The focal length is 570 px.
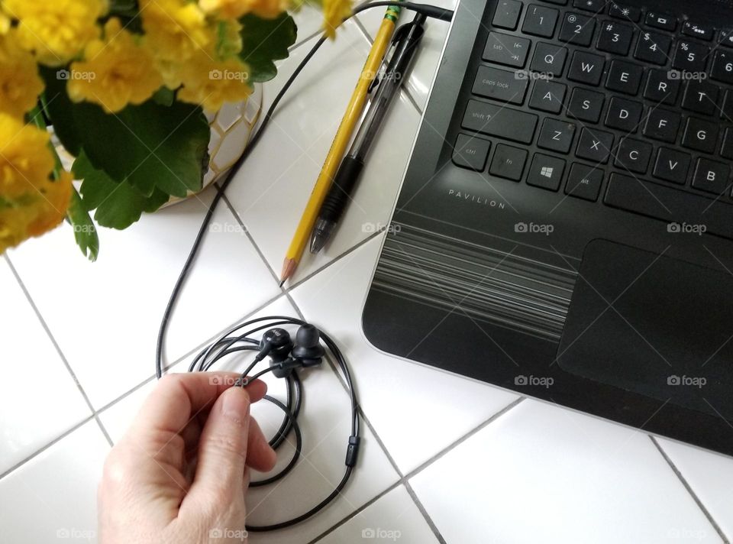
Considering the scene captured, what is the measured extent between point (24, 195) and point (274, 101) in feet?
1.07

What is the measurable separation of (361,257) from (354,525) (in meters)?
0.22

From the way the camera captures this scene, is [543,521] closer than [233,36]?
No

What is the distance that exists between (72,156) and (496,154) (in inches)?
10.9

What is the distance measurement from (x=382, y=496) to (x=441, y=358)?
0.44 ft

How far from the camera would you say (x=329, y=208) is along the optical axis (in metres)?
0.48

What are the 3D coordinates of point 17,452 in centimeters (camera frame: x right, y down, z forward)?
(-29, 15, 48)

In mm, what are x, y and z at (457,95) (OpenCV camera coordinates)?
(68, -131, 422)

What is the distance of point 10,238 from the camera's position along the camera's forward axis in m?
0.21

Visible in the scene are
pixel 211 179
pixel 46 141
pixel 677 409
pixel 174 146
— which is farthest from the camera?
pixel 211 179

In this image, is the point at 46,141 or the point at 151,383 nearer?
the point at 46,141

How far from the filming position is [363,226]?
0.50 meters

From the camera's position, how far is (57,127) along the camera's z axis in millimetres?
265

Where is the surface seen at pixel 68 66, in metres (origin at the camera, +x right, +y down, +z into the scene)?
(-0.13, -0.09, 0.24)

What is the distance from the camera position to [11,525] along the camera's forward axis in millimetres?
472

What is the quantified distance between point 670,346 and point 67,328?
480 mm

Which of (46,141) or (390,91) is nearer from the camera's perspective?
(46,141)

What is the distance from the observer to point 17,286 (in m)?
0.49

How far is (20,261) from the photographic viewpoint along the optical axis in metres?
0.49

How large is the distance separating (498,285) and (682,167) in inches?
6.1

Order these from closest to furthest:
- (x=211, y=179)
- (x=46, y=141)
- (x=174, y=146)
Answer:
(x=46, y=141) < (x=174, y=146) < (x=211, y=179)

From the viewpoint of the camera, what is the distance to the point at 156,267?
49 centimetres

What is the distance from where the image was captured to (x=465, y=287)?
1.37ft
